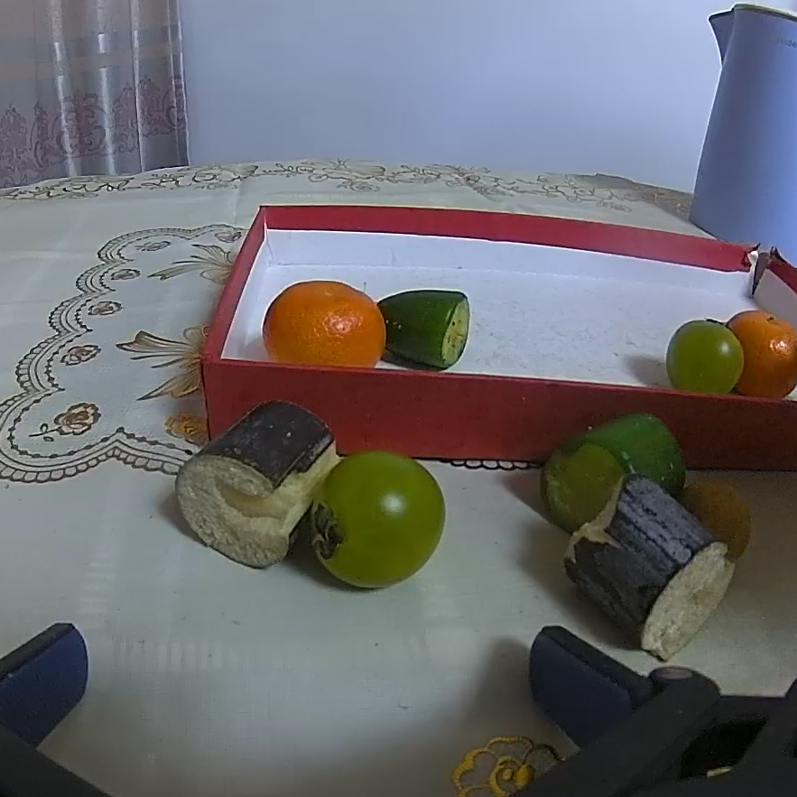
the green round fruit at [375, 519] breadth:
32 millimetres
sensor-to-green cut fruit at [426, 323] distance:
242 millimetres
depth to the green round fruit at [375, 519]:
155 millimetres
